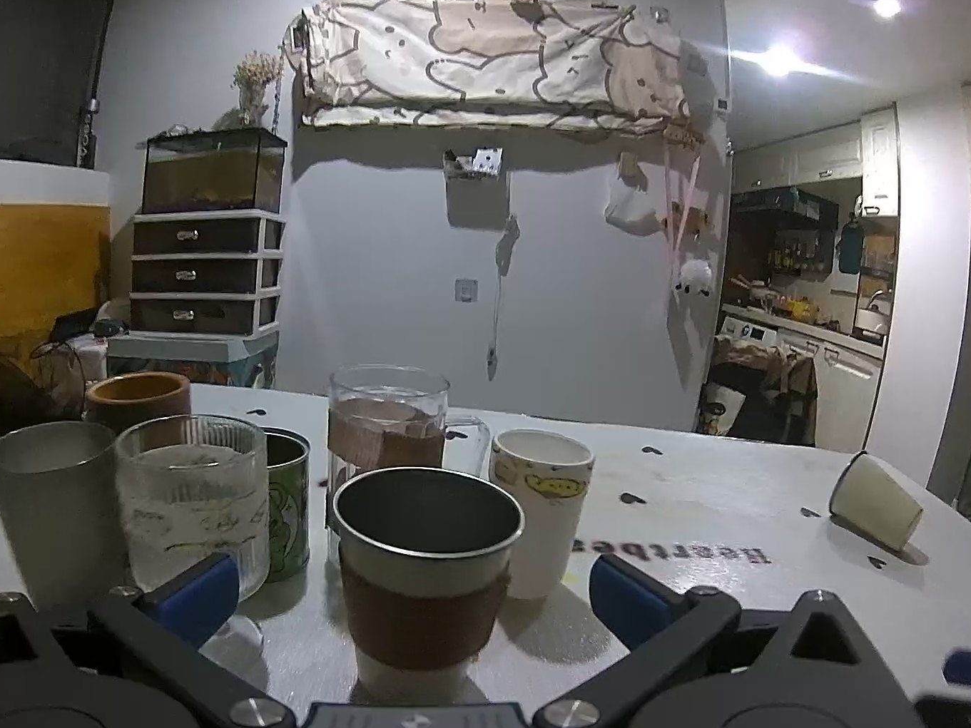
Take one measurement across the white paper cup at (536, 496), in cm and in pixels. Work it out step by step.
Physical span: about 11.1 cm
Opposite edges: (524, 599), (545, 431)
Apparent span = sqrt((545 - 524)^2 + (599 - 431)^2) = 169 px
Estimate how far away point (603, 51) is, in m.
1.012
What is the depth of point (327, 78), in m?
1.074
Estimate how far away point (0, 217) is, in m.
0.845
